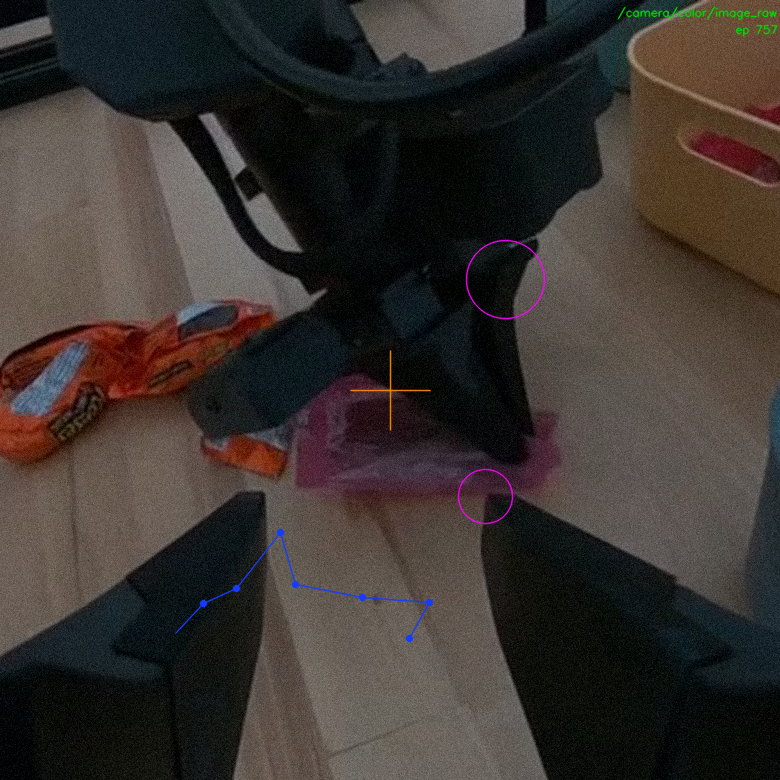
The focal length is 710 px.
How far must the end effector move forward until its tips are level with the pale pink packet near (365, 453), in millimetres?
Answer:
161 mm.
